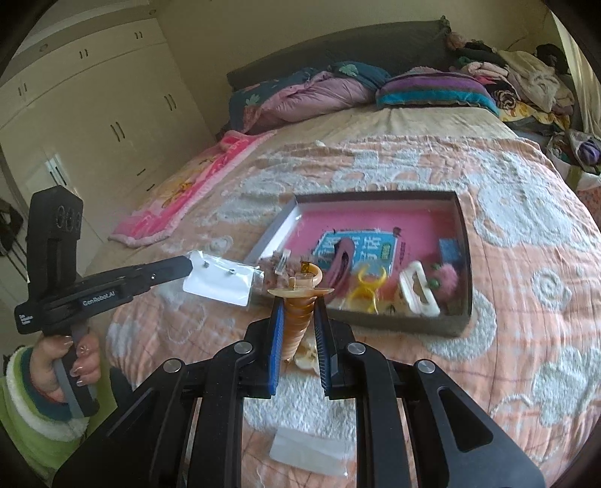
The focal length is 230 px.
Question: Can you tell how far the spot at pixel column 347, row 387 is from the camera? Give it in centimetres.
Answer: 6.0

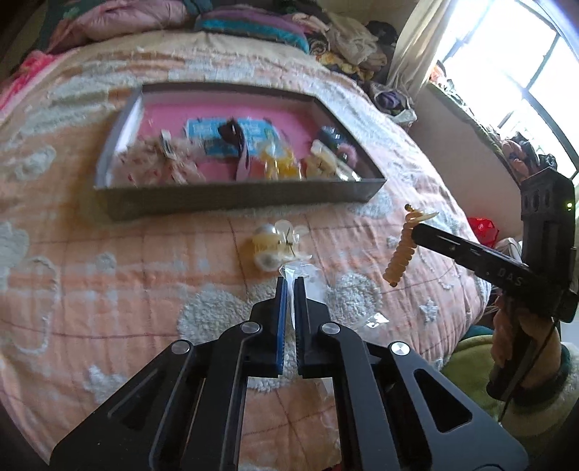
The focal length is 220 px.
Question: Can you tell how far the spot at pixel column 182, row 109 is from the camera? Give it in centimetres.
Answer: 26.1

